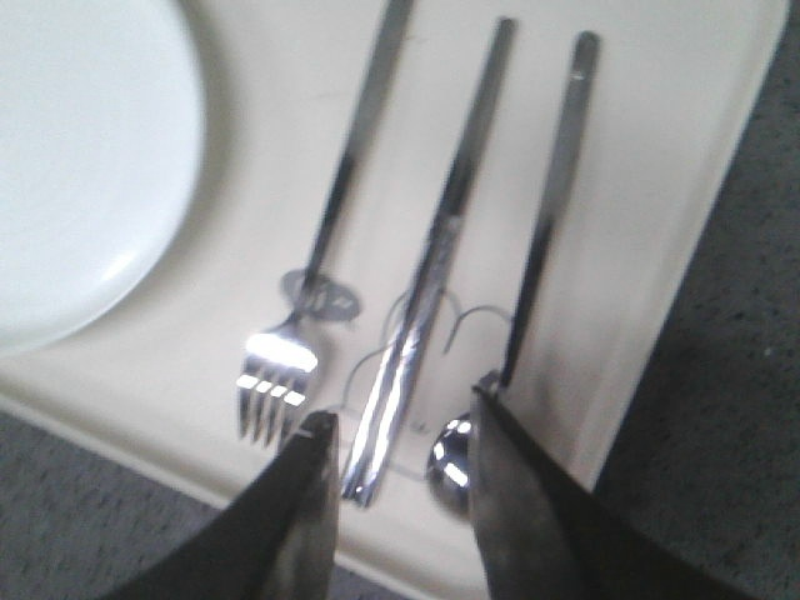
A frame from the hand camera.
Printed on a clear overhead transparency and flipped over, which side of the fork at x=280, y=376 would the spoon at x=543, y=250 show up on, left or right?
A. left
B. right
A

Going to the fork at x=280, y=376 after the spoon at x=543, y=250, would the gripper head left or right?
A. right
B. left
B

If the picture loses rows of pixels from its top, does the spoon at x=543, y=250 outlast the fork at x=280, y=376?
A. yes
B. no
B

